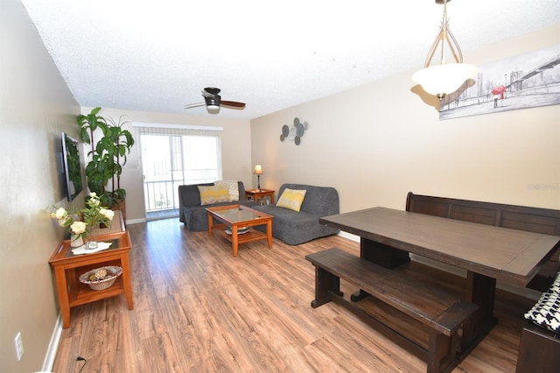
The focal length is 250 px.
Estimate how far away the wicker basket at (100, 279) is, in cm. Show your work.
Edge pixels: (79, 281), (122, 270)
Actual size ≈ 38.9 cm
Size in the image = √((122 - 79)² + (281 - 270)²) = 44 px
Distance from the camera = focal length × actual size / size in the image = 250 × 38.9 / 44 = 221.0 cm
